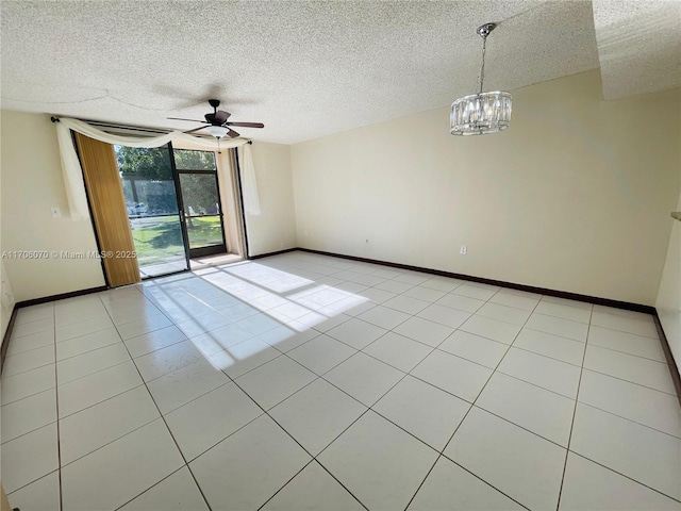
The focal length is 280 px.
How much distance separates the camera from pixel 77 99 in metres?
3.02

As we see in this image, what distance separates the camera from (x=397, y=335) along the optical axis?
2553mm

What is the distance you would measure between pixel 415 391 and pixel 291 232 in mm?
5077

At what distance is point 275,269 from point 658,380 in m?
4.60

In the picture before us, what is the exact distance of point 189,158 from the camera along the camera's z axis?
5.66 meters

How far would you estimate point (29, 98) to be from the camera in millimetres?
2926

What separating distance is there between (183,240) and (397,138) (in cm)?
408

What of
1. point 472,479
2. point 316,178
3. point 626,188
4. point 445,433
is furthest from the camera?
point 316,178

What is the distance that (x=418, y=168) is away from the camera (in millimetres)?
4133

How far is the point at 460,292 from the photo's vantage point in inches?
140

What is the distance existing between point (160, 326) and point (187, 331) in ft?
1.27

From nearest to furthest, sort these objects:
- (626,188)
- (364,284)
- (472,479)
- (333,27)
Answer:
(472,479), (333,27), (626,188), (364,284)

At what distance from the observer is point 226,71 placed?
254 centimetres

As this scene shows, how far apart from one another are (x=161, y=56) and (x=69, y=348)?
268 centimetres

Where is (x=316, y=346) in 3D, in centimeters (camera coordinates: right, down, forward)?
(-21, 80, 242)

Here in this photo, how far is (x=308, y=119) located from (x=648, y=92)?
12.3 feet

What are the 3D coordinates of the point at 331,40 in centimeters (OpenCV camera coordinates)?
(-7, -163, 210)

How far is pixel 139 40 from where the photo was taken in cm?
200

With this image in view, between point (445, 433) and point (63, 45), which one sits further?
point (63, 45)

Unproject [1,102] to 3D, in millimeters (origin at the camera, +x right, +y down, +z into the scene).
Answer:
(-3691, -1663, 3000)

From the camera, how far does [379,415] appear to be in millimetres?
1665

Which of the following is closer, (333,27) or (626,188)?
(333,27)
